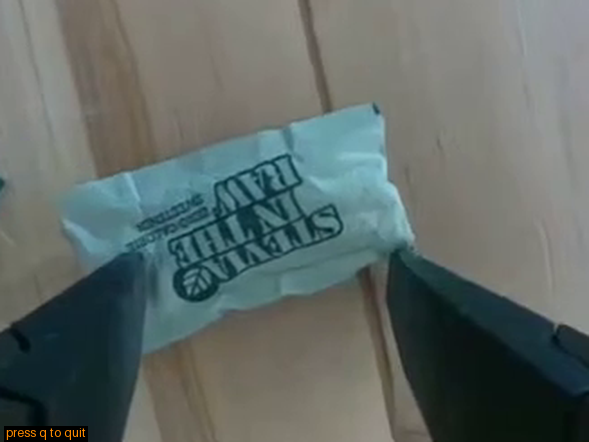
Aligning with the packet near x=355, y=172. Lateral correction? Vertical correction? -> Right 1.2 centimetres and up 2.2 centimetres.
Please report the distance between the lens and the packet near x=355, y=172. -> About 10.1 centimetres.
